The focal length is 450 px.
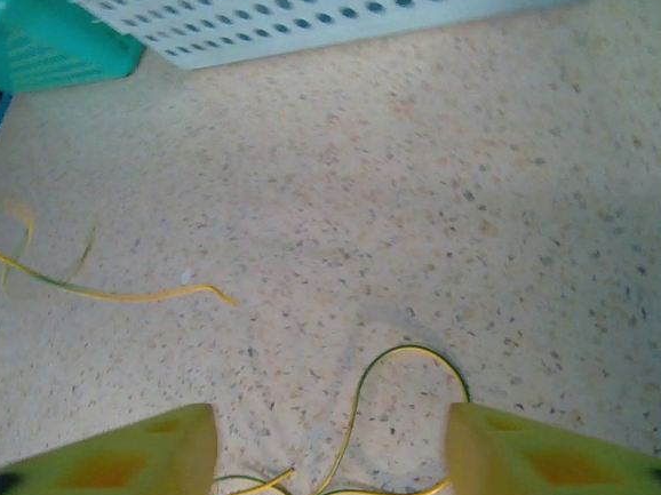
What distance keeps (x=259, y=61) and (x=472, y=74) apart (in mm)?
148

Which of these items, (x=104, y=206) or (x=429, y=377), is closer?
(x=429, y=377)

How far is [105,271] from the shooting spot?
311 millimetres

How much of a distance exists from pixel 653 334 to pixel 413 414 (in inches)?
3.20

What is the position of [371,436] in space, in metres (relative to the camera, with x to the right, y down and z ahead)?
(0.016, 0.073, 0.170)

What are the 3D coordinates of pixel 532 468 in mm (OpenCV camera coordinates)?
(32, 35, 69)

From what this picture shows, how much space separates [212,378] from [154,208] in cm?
13.4

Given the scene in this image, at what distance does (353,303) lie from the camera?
7.61 inches

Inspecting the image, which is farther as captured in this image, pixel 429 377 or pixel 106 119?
pixel 106 119

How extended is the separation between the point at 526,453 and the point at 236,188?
0.724ft

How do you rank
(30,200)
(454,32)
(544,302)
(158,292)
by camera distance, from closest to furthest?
(544,302), (454,32), (158,292), (30,200)

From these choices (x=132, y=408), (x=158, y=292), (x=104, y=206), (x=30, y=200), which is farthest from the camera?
(x=30, y=200)

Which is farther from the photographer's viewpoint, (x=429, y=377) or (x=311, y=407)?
(x=311, y=407)

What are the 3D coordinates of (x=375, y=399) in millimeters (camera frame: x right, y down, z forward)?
(18, 60, 174)

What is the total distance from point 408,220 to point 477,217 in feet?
0.10

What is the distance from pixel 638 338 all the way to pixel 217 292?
0.19m

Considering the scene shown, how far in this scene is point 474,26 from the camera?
20.5cm

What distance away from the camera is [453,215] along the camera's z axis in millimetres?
182

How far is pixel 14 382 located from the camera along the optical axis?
1.095 feet

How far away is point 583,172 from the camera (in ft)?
0.52

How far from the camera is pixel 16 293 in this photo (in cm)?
37.9

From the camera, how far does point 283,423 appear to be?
19.3cm

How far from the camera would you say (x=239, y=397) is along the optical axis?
0.21 meters
